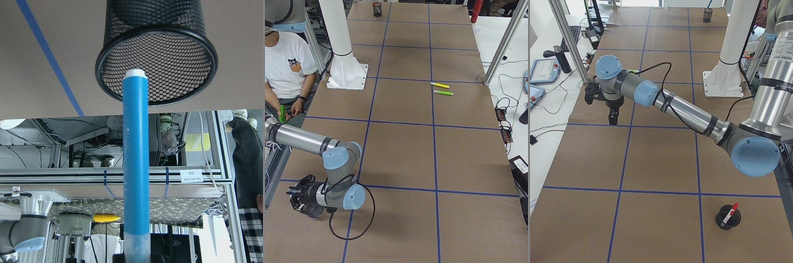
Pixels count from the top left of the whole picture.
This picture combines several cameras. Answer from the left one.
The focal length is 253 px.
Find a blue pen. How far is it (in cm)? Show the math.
Location: (136, 164)
Edge pixels: (124, 166), (148, 165)
Size in pixels = sqrt((148 - 124)^2 + (166 - 165)^2) = 24 px
Physical size ≈ 1.4 cm
Distance = focal length * physical size / size in pixels = 253 * 1.4 / 24 = 14.8 cm
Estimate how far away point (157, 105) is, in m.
0.235
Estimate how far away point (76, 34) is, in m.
0.283
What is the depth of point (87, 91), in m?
0.383
